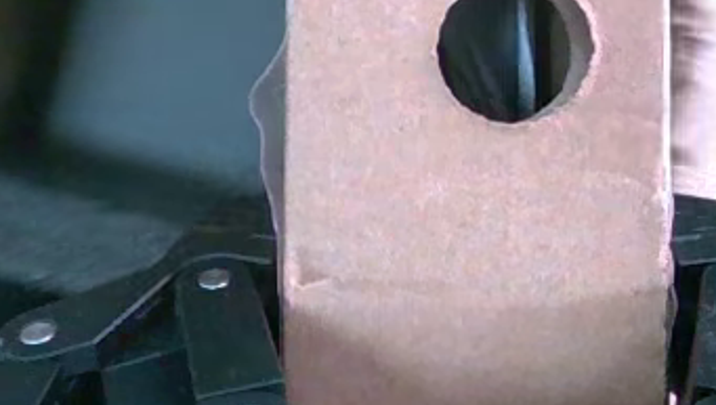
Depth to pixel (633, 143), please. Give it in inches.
4.5 in
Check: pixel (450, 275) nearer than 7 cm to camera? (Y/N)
N
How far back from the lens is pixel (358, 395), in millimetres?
119 mm
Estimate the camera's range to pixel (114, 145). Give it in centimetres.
49.9 cm
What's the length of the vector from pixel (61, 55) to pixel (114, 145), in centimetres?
5.5 cm
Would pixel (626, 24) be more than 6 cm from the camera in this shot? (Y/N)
Y
